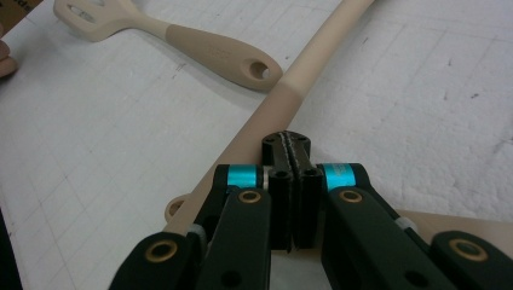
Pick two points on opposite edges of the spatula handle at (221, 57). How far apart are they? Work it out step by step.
Physical size ≈ 2.4 cm
Opposite edges: (215, 73), (230, 37)
Apparent size = √((230 - 215)² + (73 - 37)²) = 39 px
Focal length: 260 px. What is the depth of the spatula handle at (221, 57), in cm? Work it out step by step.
Depth = focal length · physical size / apparent size = 260 · 2.4 / 39 = 16.0 cm
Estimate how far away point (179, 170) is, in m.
0.15
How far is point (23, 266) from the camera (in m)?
0.16
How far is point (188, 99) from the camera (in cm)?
17.5
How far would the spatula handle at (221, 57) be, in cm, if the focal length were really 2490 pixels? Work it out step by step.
Depth = focal length · physical size / apparent size = 2490 · 2.4 / 39 = 153.2 cm
